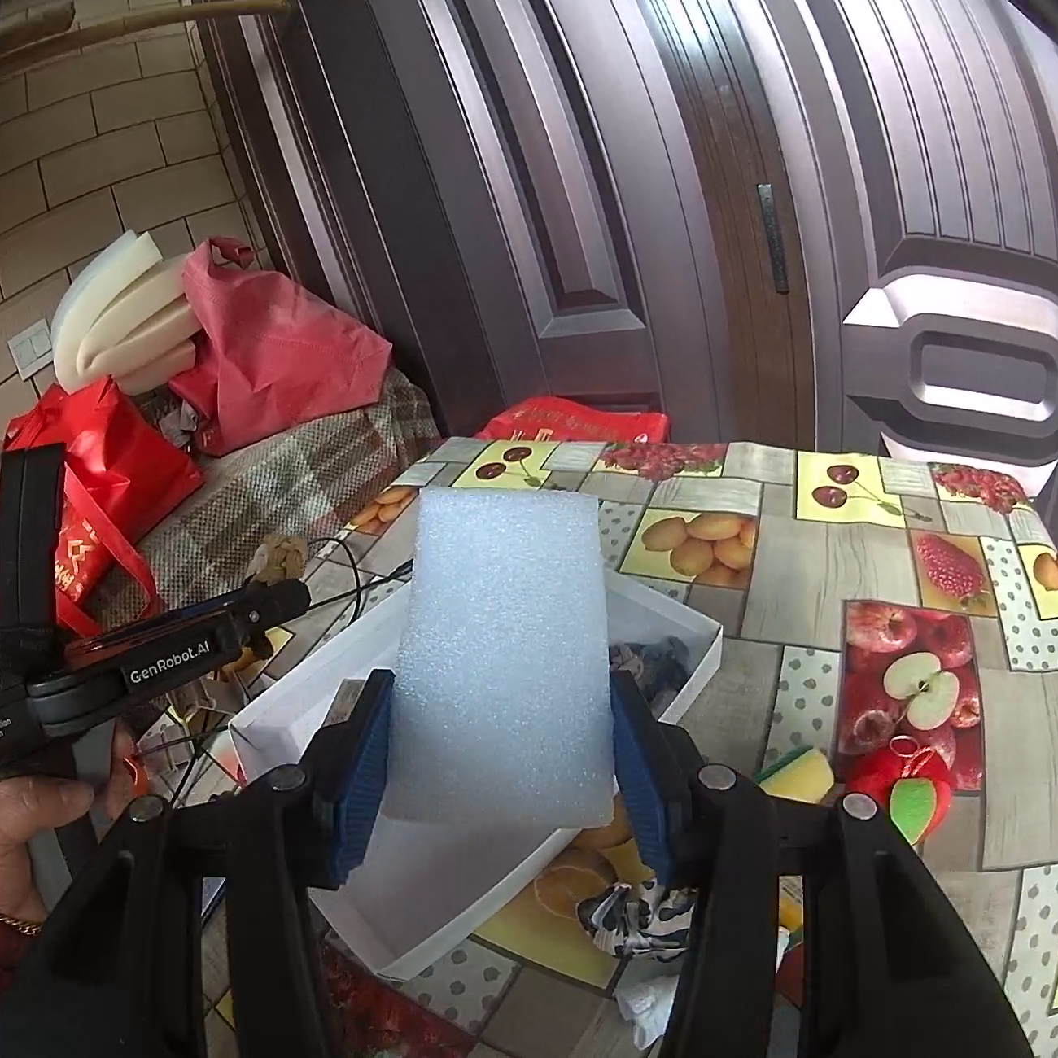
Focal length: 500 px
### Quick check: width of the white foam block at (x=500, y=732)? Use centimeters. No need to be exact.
5 cm

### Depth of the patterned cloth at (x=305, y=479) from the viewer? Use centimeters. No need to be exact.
67 cm

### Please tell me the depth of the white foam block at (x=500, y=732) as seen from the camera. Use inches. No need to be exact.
4 in

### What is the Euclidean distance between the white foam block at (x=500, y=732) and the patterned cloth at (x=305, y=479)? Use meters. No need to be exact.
0.65 m

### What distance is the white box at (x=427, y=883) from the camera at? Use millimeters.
256 mm

